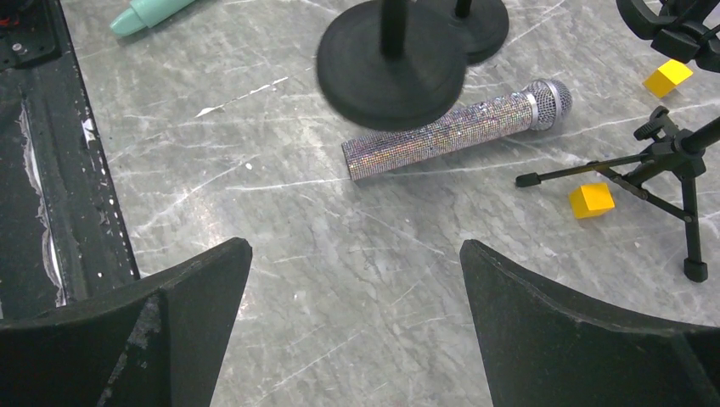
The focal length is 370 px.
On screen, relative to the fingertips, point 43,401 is lower.
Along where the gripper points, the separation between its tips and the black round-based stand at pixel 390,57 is 6.3 in.
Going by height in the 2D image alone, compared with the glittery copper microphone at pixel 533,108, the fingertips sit lower.
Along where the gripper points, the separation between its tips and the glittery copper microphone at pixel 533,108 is 8.4 in.
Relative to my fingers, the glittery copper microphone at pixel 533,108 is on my right.
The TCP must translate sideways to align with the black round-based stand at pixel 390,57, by 0.9 in to the right.
